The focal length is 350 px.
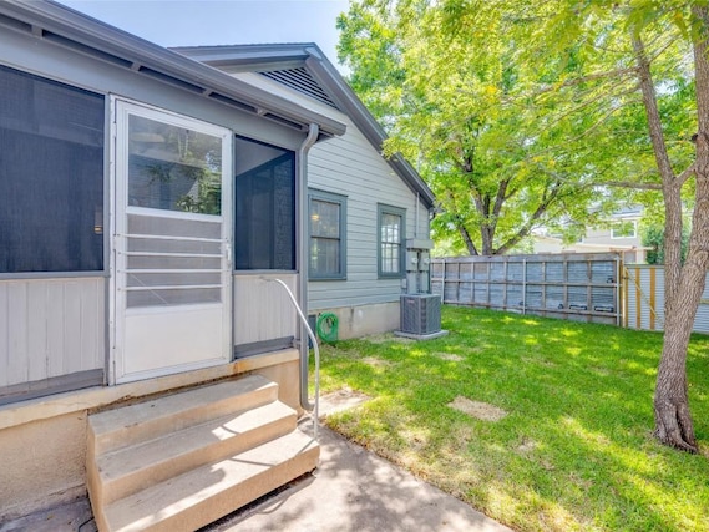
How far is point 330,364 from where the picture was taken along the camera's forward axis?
5.24 meters

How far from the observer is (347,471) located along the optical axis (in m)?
2.68

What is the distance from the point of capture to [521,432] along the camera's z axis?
10.3ft

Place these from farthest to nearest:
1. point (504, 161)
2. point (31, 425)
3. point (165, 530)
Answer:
1. point (504, 161)
2. point (31, 425)
3. point (165, 530)

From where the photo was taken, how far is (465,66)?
4479mm

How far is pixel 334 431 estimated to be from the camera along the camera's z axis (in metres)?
3.29

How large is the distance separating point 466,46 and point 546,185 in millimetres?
8542

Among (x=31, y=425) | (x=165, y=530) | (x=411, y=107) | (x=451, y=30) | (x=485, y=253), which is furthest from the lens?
(x=485, y=253)

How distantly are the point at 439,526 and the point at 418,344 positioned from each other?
4366mm

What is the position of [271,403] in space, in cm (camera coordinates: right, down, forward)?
(-72, 119, 306)

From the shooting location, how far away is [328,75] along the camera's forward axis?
21.6ft

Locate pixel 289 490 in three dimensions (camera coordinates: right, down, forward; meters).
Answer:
(-0.45, 1.57, 2.47)

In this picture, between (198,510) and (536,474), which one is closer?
(198,510)

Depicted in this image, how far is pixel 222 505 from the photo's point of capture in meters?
2.14

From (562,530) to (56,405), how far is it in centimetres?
324

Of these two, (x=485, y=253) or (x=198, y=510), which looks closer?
(x=198, y=510)

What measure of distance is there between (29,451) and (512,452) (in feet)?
11.2

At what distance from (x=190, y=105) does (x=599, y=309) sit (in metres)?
9.52

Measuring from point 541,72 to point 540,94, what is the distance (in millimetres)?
800

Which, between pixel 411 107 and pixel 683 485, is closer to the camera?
pixel 683 485

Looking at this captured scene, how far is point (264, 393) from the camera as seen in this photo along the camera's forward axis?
3.03 m

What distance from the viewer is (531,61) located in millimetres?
3013

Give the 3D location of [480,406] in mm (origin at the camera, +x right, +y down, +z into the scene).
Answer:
(1373, 1530, 3753)
